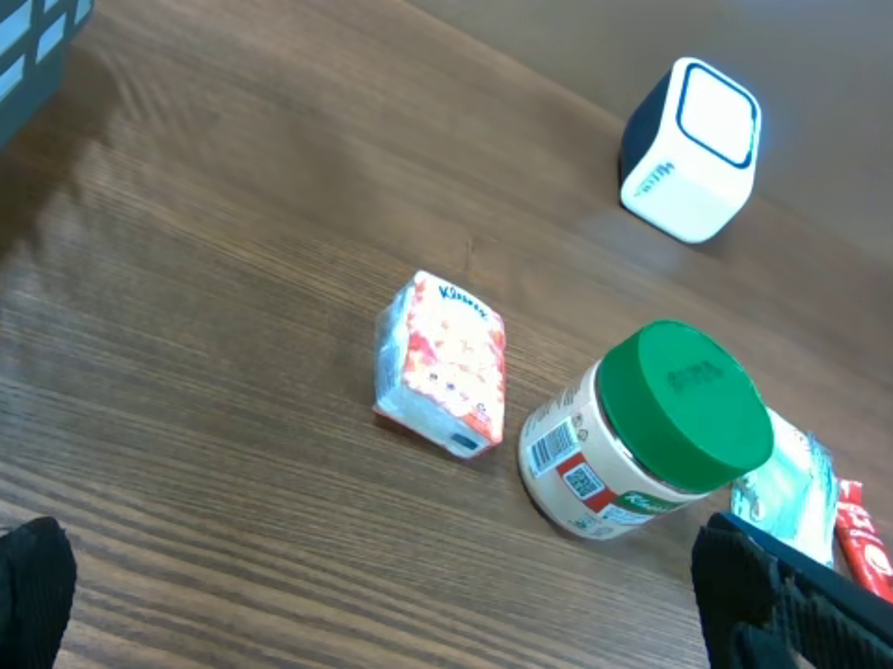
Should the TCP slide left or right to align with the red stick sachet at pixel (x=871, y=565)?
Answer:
right
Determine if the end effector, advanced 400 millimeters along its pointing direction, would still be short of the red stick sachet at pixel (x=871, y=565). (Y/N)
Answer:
N
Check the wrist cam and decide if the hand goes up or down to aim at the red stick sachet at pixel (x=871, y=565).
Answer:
down
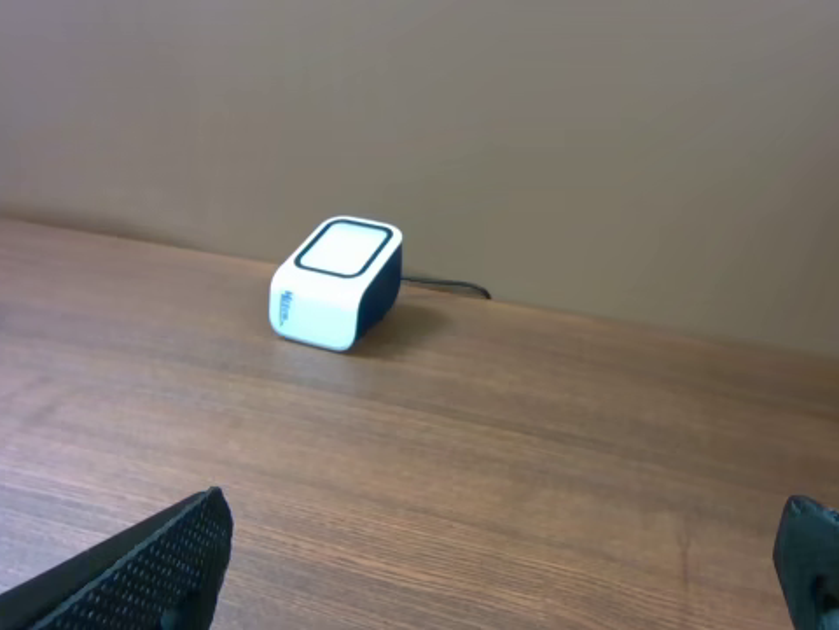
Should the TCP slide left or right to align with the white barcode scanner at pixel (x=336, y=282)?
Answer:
left
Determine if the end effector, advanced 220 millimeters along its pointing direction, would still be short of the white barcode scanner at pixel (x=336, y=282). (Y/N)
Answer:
Y
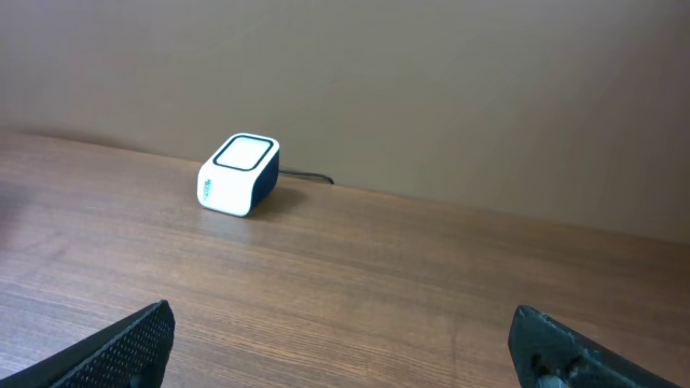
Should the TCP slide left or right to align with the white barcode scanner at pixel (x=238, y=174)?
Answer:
left
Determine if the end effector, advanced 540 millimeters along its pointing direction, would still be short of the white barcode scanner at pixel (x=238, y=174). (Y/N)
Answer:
N
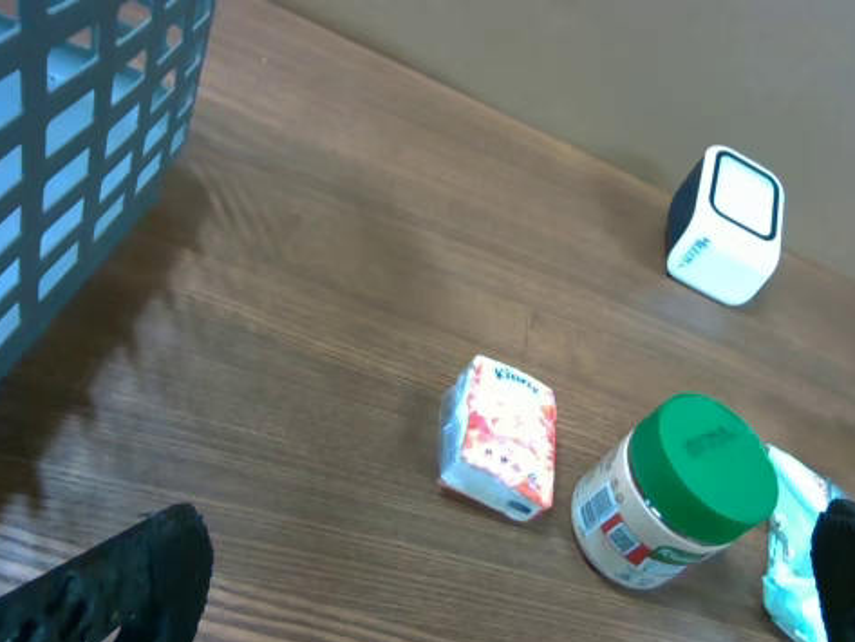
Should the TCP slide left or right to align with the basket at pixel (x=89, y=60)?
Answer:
left
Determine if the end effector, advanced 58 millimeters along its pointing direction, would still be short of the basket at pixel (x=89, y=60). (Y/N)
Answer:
Y
